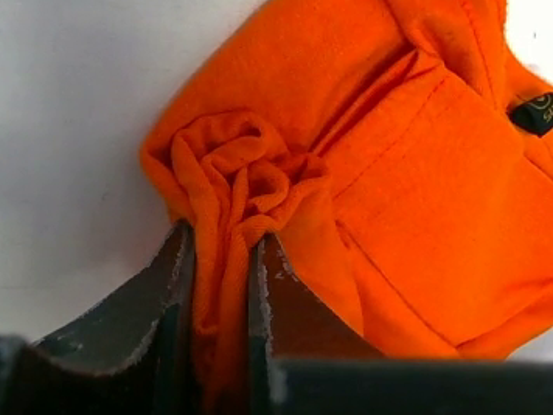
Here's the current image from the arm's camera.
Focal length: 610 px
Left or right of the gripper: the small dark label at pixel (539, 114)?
right
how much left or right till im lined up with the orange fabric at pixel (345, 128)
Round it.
right 3 cm
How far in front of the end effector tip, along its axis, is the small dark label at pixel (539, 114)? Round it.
~7 cm
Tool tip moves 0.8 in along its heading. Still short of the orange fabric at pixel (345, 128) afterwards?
yes
